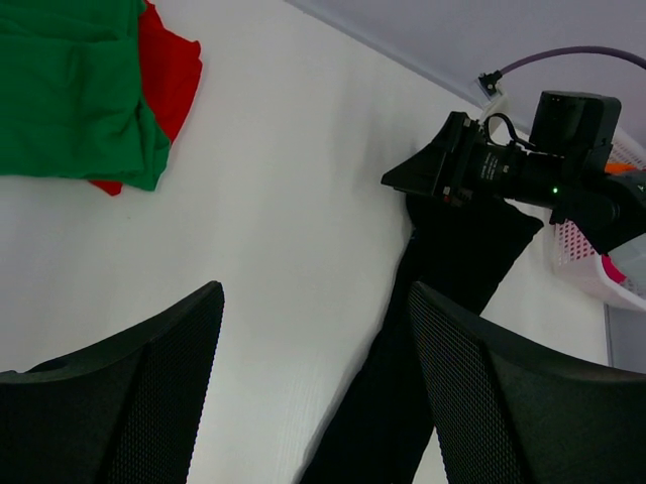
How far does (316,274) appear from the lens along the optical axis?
1.713 feet

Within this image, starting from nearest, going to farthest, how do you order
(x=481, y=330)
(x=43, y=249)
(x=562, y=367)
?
(x=562, y=367) → (x=481, y=330) → (x=43, y=249)

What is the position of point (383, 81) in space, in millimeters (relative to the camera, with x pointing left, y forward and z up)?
(-99, 663, 274)

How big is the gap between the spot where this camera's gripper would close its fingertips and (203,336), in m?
0.04

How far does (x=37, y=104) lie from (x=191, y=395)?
403 millimetres

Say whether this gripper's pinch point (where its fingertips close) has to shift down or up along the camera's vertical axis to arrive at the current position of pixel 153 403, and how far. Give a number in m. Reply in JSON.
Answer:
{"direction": "down", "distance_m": 0.018}

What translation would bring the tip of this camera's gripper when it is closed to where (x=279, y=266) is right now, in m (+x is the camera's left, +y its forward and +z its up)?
(0.053, 0.353, -0.010)

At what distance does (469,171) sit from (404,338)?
23.8 cm

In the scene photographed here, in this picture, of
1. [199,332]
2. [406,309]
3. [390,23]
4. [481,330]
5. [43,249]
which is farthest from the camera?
[390,23]

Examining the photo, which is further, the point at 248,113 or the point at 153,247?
the point at 248,113

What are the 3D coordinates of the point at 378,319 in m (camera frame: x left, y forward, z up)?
(-0.074, 0.547, -0.103)

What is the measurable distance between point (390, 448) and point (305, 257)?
0.26m

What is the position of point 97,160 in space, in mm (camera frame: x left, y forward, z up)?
(221, 383, 81)

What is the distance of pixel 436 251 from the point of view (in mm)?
601

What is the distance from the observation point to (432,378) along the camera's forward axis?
12.6 centimetres

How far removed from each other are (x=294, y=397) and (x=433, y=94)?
0.56m

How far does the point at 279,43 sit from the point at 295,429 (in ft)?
1.75

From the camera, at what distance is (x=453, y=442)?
0.11m

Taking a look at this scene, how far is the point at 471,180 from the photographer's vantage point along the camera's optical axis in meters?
0.46

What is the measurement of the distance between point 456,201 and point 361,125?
0.718 ft

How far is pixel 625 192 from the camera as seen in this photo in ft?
1.15

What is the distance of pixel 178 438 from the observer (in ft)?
0.34

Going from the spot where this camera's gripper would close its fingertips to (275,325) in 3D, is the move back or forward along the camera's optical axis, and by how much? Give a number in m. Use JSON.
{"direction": "forward", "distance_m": 0.333}

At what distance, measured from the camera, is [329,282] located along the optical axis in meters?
0.53

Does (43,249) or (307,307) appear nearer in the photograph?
(43,249)

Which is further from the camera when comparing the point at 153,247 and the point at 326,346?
the point at 326,346

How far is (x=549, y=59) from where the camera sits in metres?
0.67
